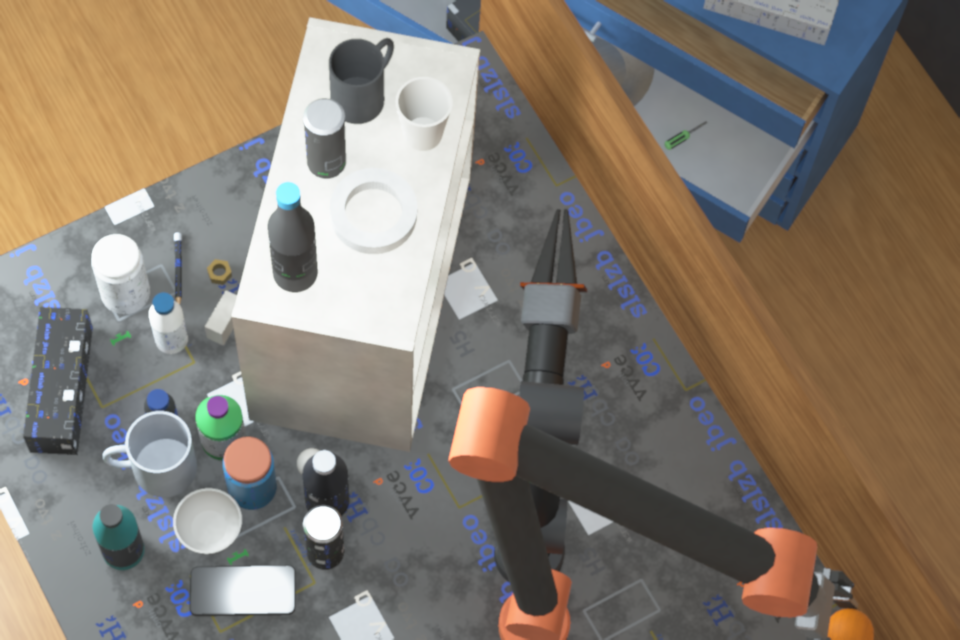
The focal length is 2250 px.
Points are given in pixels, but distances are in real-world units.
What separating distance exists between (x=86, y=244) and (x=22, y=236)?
75.0 cm

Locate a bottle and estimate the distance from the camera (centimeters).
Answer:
(292, 241), 278.5 centimeters

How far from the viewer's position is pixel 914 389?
400.7 cm

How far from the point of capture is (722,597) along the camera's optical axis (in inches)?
124.89

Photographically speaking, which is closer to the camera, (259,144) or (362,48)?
(362,48)

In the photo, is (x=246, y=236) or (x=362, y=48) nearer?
(x=362, y=48)

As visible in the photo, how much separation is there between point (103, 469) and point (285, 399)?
29.3 cm

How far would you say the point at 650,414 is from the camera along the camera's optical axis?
10.753ft

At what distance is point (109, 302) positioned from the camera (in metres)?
3.27

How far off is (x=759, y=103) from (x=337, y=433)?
946 millimetres

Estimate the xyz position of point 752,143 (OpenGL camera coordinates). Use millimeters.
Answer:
(464, 301, -3833)

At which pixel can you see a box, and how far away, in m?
(221, 319), 3.265 m

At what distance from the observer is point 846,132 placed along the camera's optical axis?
13.442 feet

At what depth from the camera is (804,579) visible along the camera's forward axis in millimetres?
2565

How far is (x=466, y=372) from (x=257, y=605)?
0.46 meters

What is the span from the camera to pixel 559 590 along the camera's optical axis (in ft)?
9.90

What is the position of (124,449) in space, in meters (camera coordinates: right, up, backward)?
(-0.494, -0.180, -3.129)

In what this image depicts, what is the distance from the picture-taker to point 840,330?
4.05 m

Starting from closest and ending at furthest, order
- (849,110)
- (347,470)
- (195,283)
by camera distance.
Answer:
(347,470)
(195,283)
(849,110)
